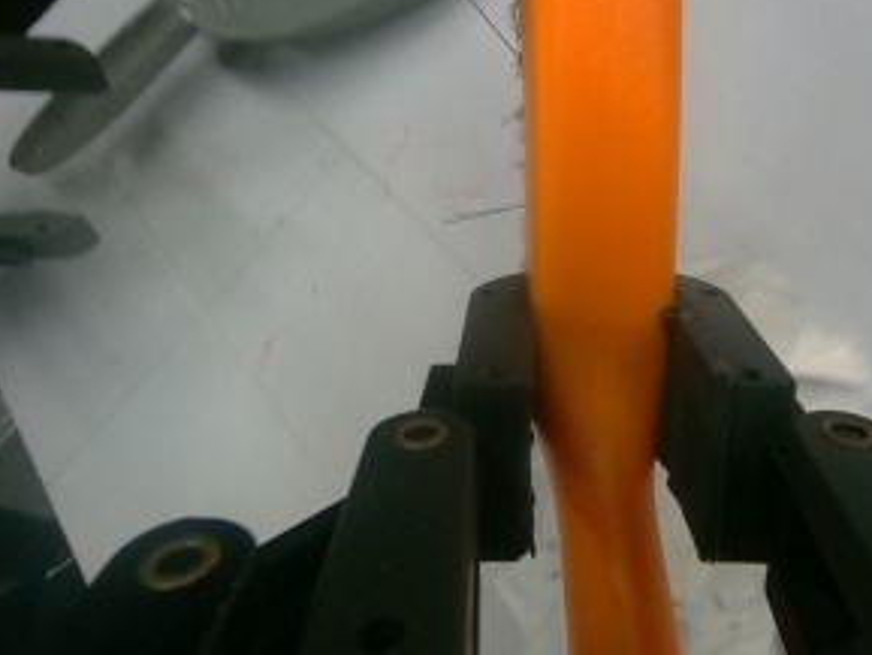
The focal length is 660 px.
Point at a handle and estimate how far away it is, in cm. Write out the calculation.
Position in the image: (149, 43)
Edge pixels: (20, 170), (178, 12)
Size in pixels = √((178 - 20)² + (170 - 12)²) = 223 px
Actual size ≈ 10.0 cm
Distance from the camera = focal length × actual size / size in pixels = 660 × 10.0 / 223 = 29.6 cm
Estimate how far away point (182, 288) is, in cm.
29.0
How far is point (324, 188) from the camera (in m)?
0.28
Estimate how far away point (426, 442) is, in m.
0.07
